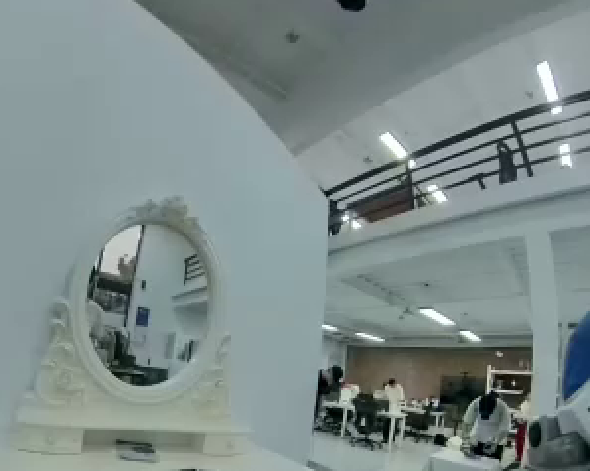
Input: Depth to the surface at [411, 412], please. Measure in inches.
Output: 235.2
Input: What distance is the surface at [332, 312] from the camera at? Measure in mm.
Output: 5306
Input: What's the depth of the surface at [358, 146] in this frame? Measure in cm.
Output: 598.6
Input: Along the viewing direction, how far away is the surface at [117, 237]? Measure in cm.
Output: 86.6
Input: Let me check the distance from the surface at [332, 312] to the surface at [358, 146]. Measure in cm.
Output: 310.3
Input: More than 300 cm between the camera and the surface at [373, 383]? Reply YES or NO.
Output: YES
